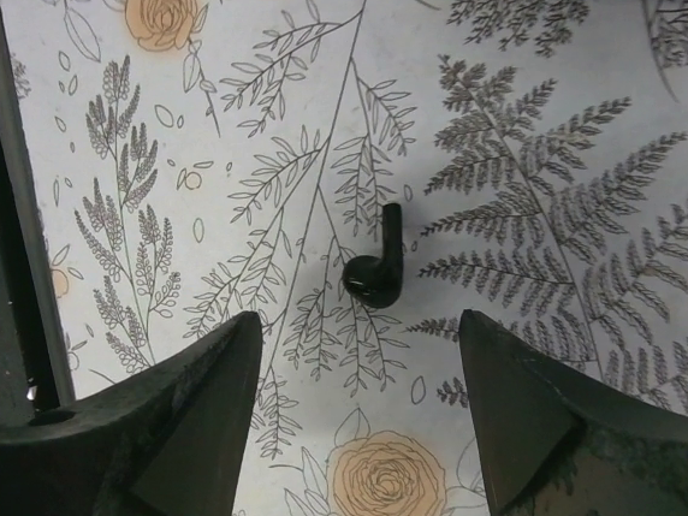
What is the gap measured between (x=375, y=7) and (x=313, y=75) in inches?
1.07

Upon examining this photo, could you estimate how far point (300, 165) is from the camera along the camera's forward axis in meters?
0.17

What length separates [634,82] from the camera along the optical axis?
0.14m

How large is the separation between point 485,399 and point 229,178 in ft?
0.35

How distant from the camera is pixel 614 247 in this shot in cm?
14.7

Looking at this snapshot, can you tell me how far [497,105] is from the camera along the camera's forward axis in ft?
0.49

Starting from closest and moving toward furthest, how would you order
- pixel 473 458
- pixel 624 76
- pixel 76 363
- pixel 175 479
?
pixel 175 479
pixel 624 76
pixel 473 458
pixel 76 363

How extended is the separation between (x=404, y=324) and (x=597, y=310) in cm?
5.7

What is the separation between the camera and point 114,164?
18.2cm

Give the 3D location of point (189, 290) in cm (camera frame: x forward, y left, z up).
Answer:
(18.1, 5.3, -1.1)

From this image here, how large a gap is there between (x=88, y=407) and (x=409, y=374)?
0.10 metres

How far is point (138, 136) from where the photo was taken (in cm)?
17.9

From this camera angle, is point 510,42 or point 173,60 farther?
point 173,60

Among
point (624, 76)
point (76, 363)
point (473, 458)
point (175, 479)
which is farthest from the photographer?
point (76, 363)

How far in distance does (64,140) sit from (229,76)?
0.217 ft

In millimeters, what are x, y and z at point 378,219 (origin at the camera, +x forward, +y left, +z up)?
(163, -11, 12)

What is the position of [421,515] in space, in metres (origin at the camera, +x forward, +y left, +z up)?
(0.170, -0.026, -0.085)

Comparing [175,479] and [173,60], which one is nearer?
[175,479]

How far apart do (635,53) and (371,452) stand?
145 millimetres

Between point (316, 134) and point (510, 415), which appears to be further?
point (316, 134)

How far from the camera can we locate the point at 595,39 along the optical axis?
0.468ft

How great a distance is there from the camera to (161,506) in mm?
78

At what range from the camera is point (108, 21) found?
0.18 m
